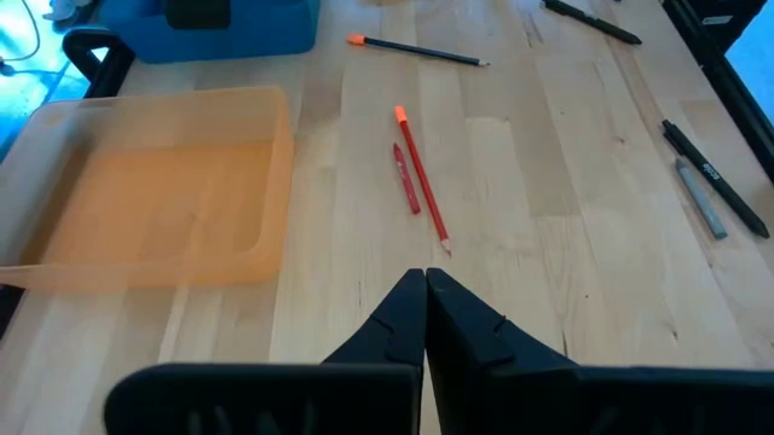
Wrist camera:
Could you tell me how far to the left or right the black pen @ column 686, row 150 is from the fingers? Roughly is fine. Reply in plain English.
Laterally, the black pen @ column 686, row 150 lies away from the gripper tips by 0.29 meters right.

How far should I advance the hand so its fingertips are level with the black pen @ column 686, row 150? Roughly is fine. Reply in plain English.
The along-axis distance from the fingertips to the black pen @ column 686, row 150 works out to 0.30 meters.

